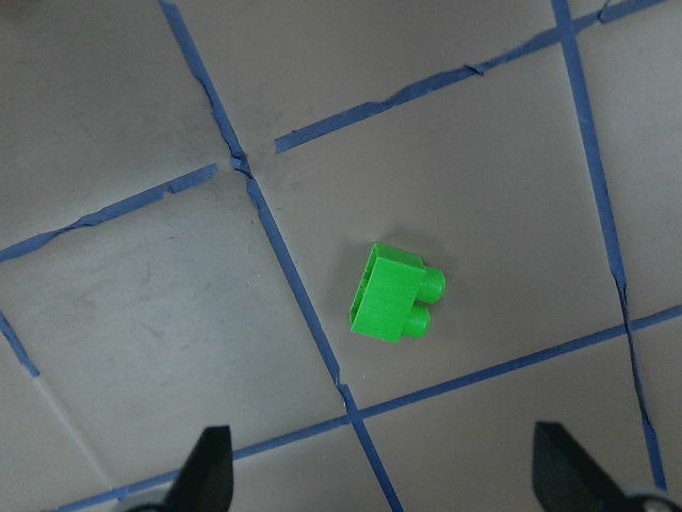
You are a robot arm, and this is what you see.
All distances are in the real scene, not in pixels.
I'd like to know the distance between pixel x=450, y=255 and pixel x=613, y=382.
185 mm
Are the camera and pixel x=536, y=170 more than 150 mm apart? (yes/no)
yes
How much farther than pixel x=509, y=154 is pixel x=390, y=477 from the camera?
99 mm
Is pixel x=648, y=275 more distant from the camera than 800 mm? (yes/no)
no
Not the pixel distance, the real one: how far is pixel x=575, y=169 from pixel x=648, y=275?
109 mm
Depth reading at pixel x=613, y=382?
418 mm
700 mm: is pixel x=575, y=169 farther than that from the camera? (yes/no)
no
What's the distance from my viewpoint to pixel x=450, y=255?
381 mm
